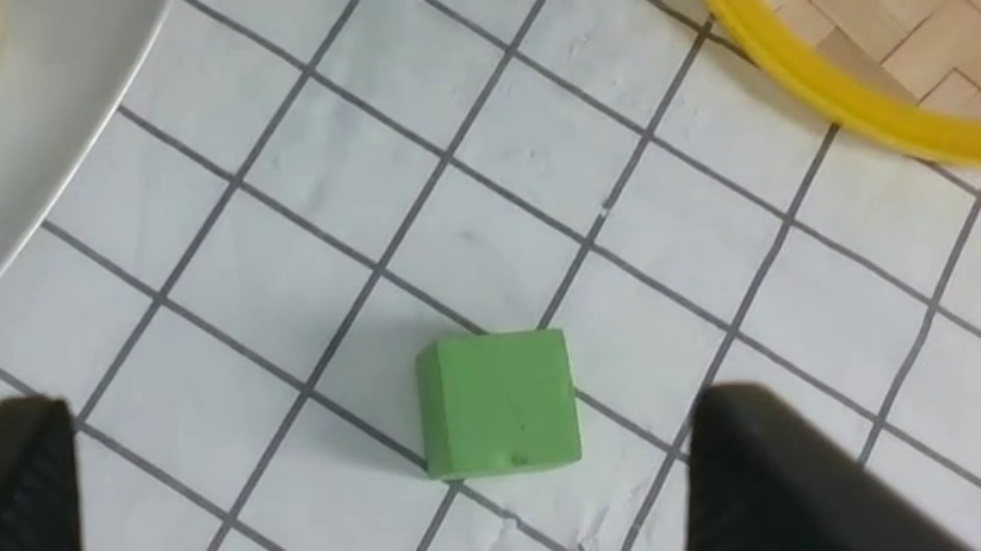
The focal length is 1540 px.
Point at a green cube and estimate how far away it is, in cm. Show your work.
Location: (499, 407)
Edge pixels: (490, 335), (505, 473)
Span in pixels = √((505 - 490)² + (473 - 335)²) = 139 px
Actual span ≈ 3.5 cm
Distance = focal length · actual span / span in pixels = 1540 · 3.5 / 139 = 38.8 cm
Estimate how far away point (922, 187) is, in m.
0.468
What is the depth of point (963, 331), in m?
0.453
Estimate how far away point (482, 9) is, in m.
0.469
